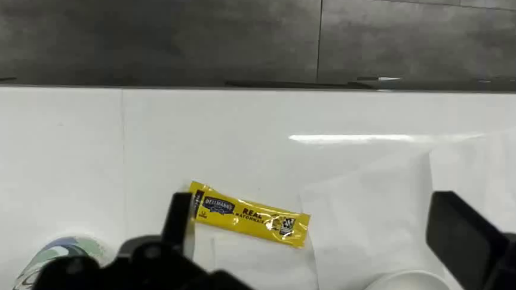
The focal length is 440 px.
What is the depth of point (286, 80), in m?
1.23
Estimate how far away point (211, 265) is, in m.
0.36
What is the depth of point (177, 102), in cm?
32.5
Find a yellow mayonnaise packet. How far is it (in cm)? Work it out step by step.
Position in the image: (253, 219)
Endpoints: (241, 232), (250, 201)
Size in the image = sqrt((250 - 241)^2 + (232 - 201)^2) = 32 px
True size: about 2.6 cm
Depth = focal length * true size / size in the image = 440 * 2.6 / 32 = 35.8 cm
